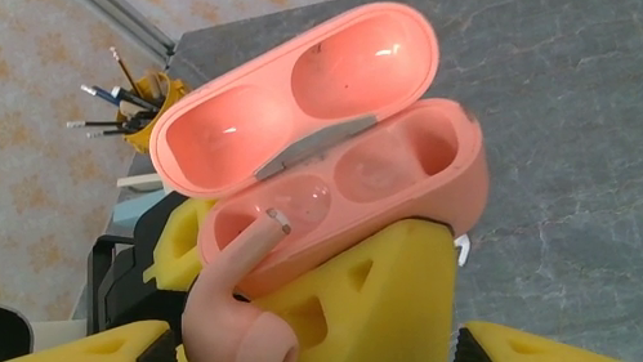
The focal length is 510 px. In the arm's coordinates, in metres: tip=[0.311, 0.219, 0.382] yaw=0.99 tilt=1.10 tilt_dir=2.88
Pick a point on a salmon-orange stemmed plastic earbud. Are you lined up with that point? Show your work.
Salmon-orange stemmed plastic earbud: pixel (233, 320)
Spot straight below the gripper: (315, 343)
Error right in the image ≈ -0.008 m
Error up in the image ≈ 0.003 m
Image right, in the arm's axes = (cos(yaw), sin(yaw)) = (cos(0.99), sin(0.99)) = (0.549, 0.836)
Image up, in the arm's axes = (-sin(yaw), cos(yaw)) = (-0.836, 0.549)
Move = error right × image right + error up × image up = -0.008 × (0.549, 0.836) + 0.003 × (-0.836, 0.549) = (-0.007, -0.005) m
New position = tip + move = (0.311, 0.219) + (-0.007, -0.005) = (0.304, 0.214) m
Length of the move = √((-0.007)² + (-0.005)²) = 0.009 m
Lined up (within 0.02 m)? 0.009 < 0.02, so yes
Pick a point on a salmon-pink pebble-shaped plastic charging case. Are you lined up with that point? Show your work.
Salmon-pink pebble-shaped plastic charging case: pixel (392, 187)
Spot straight below the gripper: (315, 343)
Error right in the image ≈ 0.019 m
Error up in the image ≈ 0.027 m
Image right, in the arm's axes = (cos(yaw), sin(yaw)) = (cos(0.99), sin(0.99)) = (0.549, 0.836)
Image up, in the arm's axes = (-sin(yaw), cos(yaw)) = (-0.836, 0.549)
Move = error right × image right + error up × image up = 0.019 × (0.549, 0.836) + 0.027 × (-0.836, 0.549) = (-0.012, 0.031) m
New position = tip + move = (0.311, 0.219) + (-0.012, 0.031) = (0.299, 0.250) m
Length of the move = √((-0.012)² + 0.031²) = 0.033 m
Lined up (within 0.02 m)? 0.033 ≥ 0.02, so no
